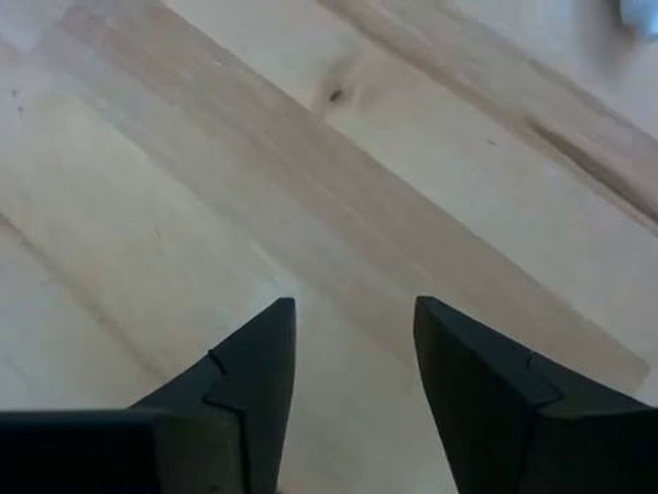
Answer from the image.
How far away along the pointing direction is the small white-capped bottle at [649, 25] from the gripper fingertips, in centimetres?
5.1cm
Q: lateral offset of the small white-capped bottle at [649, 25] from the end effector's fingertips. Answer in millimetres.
right: 87mm
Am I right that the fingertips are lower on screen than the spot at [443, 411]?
no
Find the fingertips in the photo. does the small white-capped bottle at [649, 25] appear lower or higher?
higher
